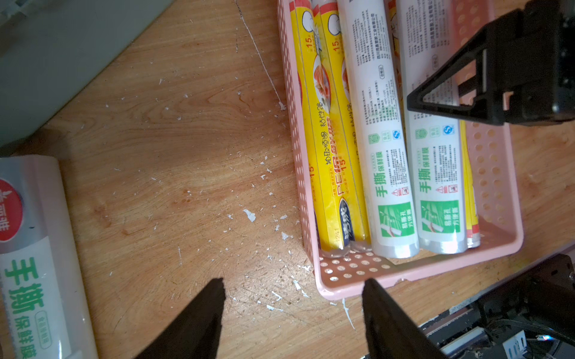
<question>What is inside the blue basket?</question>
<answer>The basket is pink; it holds wrapped rolls and yellow packages.</answer>
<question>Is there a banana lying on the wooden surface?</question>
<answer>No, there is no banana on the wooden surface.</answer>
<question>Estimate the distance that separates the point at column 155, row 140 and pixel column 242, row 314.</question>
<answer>23.1 cm</answer>
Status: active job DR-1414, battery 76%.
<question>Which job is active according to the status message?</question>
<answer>The active job is DR-1414.</answer>
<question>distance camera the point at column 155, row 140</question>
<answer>24.3 cm</answer>
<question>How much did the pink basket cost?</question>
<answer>The photo can't show what the basket cost.</answer>
